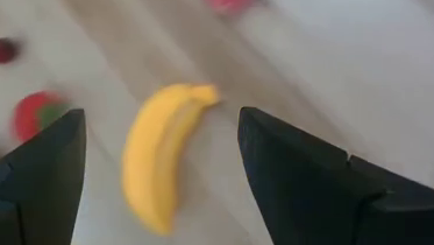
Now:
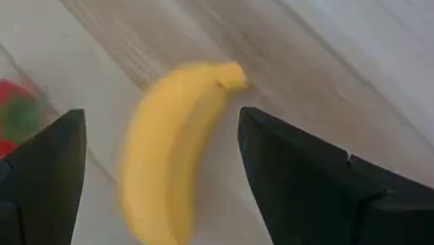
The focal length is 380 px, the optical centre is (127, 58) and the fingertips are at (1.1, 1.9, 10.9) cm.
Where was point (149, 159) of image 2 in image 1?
[140, 152]
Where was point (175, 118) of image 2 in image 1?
[161, 124]
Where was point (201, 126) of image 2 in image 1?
[181, 131]
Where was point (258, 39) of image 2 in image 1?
[228, 67]
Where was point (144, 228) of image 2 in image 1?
[137, 203]
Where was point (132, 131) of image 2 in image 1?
[130, 133]
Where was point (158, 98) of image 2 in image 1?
[150, 109]
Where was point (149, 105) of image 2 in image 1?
[143, 114]
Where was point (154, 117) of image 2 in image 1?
[144, 121]
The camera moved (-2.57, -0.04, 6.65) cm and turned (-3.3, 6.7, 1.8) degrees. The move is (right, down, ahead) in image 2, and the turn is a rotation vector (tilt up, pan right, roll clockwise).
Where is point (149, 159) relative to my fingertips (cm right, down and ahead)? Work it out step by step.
Same point in image 1: (140, 152)
Lens distortion: small
With the camera's turn undone = (140, 152) rotated by (3.3, -6.7, -1.8) degrees = (98, 129)
Parallax in x = 98 - 149 = -51 px
Pixels from centre = 98 - 127 = -29 px
Depth = (focal length · move right - pixels from centre · move ahead) / parallax = (380 · (-2.57) - (-29) · 6.65) / (-51) = (-976.6 - (-192.85)) / (-51) = -783.75 / (-51) = 15.4 cm
Right of the camera = (x - centre x) · depth / focal length = (149 - 127) · 15.4 / 380 = 0.9 cm
Down from the camera = (y - centre y) · depth / focal length = (159 - 58) · 15.4 / 380 = 4.1 cm
Offset = (right, down, depth) - fingertips = (0.9, 4.1, 15.4) - (1.1, 1.9, 10.9) = (-0.2, 2.2, 4.5) cm
If I closed now, would that point be between the fingertips? no
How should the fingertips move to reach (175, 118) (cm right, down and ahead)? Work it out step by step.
Same point in image 1: (161, 124)
Lens distortion: small
With the camera's turn undone = (161, 124) rotated by (3.3, -6.7, -1.8) degrees = (118, 101)
Parallax in x = 118 - 175 = -57 px
Pixels from centre = 118 - 127 = -9 px
Depth = (focal length · move right - pixels from centre · move ahead) / parallax = (380 · (-2.57) - (-9) · 6.65) / (-57) = (-976.6 - (-59.85)) / (-57) = -916.75 / (-57) = 16.1 cm
Right of the camera = (x - centre x) · depth / focal length = (175 - 127) · 16.1 / 380 = 2.0 cm
Down from the camera = (y - centre y) · depth / focal length = (118 - 58) · 16.1 / 380 = 2.5 cm
Offset = (right, down, depth) - fingertips = (2.0, 2.5, 16.1) - (1.1, 1.9, 10.9) = (0.9, 0.6, 5.2) cm
If I closed now, would that point be between the fingertips? no
